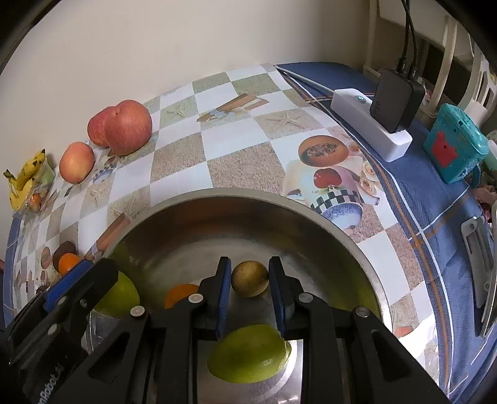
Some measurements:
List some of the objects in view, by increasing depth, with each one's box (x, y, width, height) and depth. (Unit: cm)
- green round fruit: [207, 324, 84, 59]; 8.5 cm
- green round fruit: [95, 271, 45, 47]; 10.6 cm
- orange fruit: [164, 284, 35, 25]; 11.5 cm
- metal bowl: [90, 188, 302, 216]; 15.3 cm
- white power strip: [331, 89, 81, 73]; 18.1 cm

